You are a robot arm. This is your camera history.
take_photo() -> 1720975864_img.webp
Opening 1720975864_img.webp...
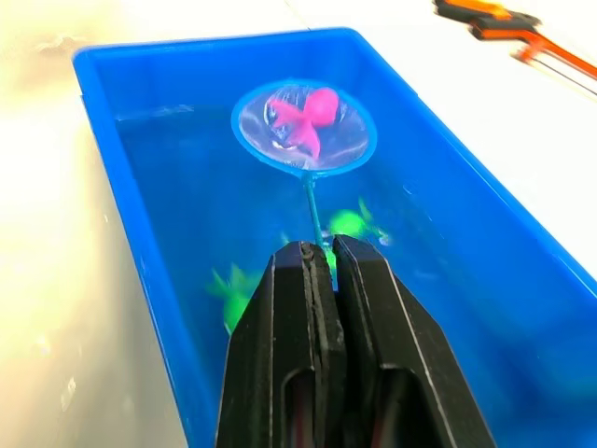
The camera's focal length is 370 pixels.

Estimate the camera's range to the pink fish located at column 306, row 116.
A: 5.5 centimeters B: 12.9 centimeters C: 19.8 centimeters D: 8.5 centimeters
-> C
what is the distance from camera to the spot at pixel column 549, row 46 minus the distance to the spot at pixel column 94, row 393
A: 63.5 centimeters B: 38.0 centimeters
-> B
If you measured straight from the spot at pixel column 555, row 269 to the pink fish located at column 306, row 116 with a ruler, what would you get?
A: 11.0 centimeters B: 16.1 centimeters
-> B
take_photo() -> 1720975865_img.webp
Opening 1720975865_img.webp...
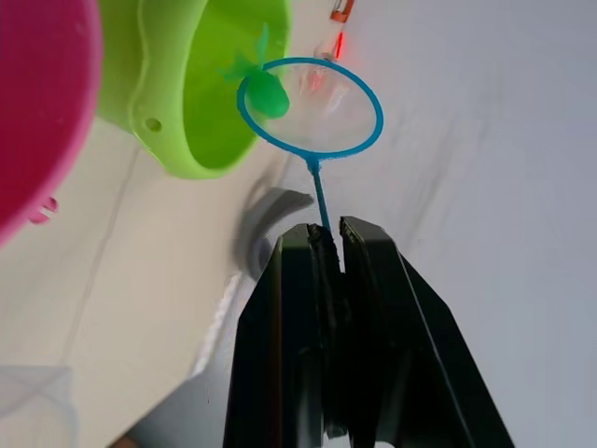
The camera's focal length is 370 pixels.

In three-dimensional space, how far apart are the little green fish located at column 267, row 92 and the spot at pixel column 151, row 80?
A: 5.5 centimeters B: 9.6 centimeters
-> A
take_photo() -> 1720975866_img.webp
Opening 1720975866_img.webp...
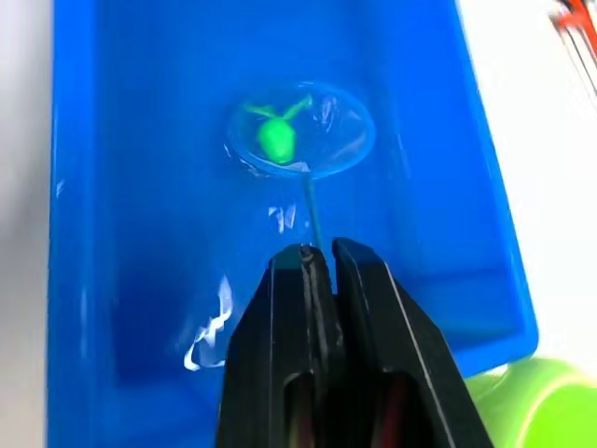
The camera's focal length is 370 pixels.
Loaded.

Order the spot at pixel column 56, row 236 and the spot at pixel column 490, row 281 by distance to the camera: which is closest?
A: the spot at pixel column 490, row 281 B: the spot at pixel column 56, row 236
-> B
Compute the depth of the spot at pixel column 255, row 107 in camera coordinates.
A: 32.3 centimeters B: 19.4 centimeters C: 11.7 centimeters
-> B
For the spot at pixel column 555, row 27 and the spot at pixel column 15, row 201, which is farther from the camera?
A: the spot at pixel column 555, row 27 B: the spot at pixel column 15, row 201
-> A
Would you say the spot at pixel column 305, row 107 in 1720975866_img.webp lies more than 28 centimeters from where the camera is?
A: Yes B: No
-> B
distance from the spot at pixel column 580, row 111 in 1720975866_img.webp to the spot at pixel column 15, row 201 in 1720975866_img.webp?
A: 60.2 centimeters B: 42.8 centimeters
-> A
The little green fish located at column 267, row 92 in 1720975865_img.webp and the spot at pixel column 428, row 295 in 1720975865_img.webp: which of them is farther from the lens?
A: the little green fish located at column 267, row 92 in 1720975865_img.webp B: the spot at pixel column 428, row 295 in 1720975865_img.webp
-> A
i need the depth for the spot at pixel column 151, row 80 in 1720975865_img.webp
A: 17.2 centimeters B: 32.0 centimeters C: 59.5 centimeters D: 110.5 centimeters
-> A
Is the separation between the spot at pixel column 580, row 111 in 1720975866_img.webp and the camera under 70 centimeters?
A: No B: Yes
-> B
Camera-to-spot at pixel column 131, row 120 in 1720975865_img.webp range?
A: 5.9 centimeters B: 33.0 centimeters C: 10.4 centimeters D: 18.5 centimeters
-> D
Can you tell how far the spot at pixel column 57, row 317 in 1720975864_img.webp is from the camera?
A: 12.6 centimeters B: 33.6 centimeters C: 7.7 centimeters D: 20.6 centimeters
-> D
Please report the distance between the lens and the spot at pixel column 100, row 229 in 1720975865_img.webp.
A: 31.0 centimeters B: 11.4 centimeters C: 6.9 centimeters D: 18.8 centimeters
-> A
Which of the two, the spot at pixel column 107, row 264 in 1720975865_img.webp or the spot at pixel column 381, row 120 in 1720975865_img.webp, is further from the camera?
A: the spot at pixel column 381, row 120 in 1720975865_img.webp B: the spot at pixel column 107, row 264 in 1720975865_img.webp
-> B
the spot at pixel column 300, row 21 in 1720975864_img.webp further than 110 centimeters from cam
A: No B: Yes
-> A
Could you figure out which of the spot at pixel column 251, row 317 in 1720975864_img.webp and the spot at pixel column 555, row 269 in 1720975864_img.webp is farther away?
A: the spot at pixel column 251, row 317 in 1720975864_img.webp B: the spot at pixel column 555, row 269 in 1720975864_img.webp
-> B
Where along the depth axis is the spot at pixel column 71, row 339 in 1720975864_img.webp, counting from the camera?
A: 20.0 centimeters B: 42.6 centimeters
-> A
